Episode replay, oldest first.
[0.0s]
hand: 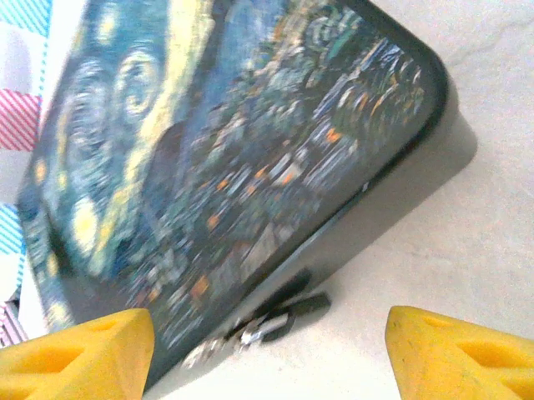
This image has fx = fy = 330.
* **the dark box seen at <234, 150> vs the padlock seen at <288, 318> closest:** The dark box.
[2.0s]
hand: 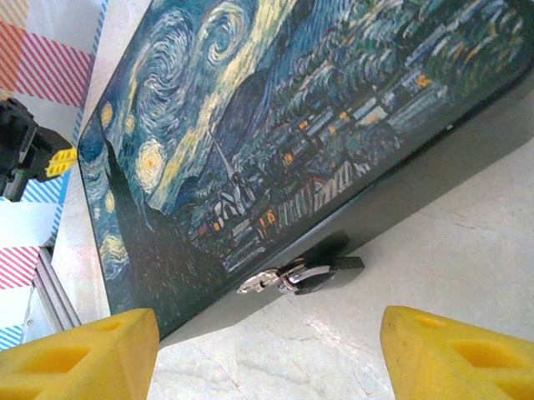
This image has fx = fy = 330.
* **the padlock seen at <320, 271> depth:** 0.16 m.
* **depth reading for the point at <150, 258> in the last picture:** 0.18 m.
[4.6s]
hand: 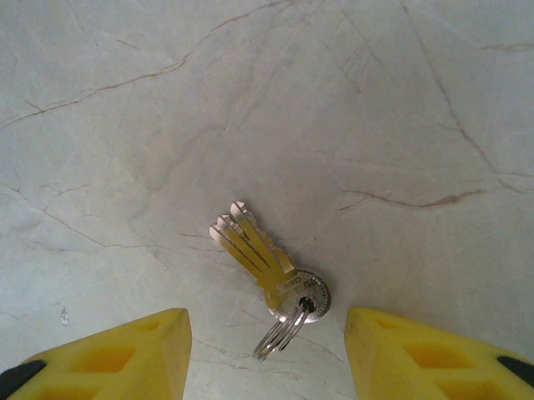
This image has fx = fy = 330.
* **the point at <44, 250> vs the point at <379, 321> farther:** The point at <44, 250>.
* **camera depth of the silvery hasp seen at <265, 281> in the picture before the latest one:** 0.15 m.
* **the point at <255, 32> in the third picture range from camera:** 0.08 m.
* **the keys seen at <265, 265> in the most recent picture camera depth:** 0.09 m.
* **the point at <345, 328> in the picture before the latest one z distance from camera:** 0.19 m.
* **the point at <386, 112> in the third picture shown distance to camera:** 0.07 m.
